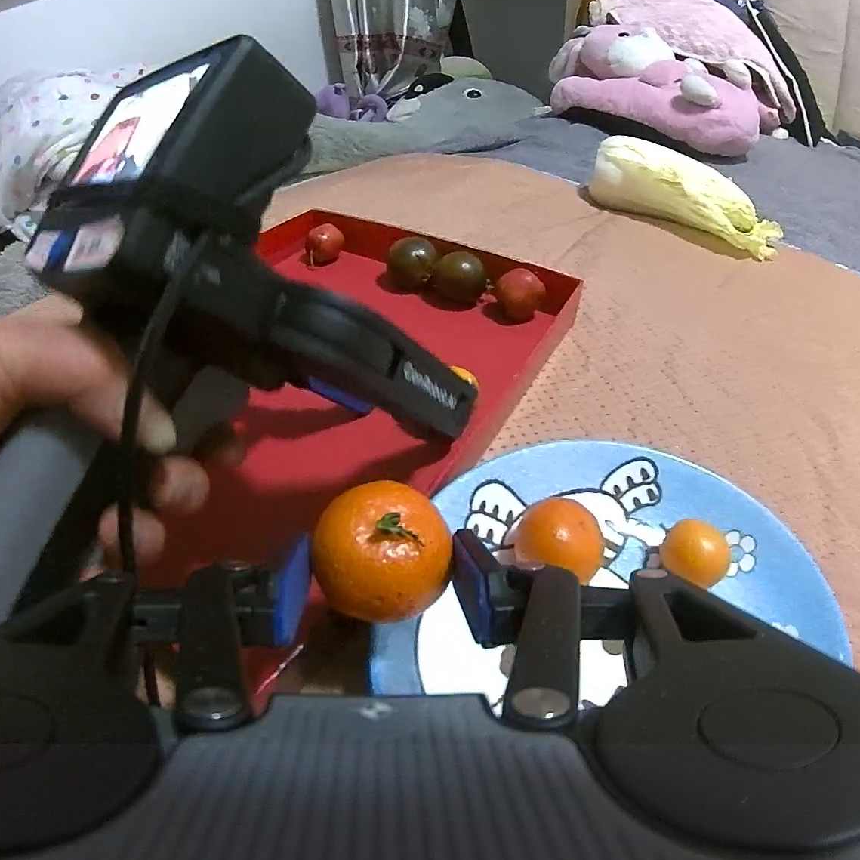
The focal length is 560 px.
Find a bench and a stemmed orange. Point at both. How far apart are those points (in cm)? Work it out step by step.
Bench: at (708, 364), depth ≈ 32.7 cm
Stemmed orange: at (380, 562), depth ≈ 12.6 cm
Difference in the image plane ≈ 22.8 cm
Depth difference = 32.7 − 12.6 = 20.1 cm
Distance = √(difference in the image plane² + depth difference²) = √(22.8² + 20.1²) = 30.4 cm
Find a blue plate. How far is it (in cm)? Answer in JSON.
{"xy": [769, 515], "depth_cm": 21.4}
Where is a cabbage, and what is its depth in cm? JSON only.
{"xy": [678, 194], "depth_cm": 46.6}
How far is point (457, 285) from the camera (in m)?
0.38
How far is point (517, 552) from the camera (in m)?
0.22
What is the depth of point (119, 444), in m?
0.14
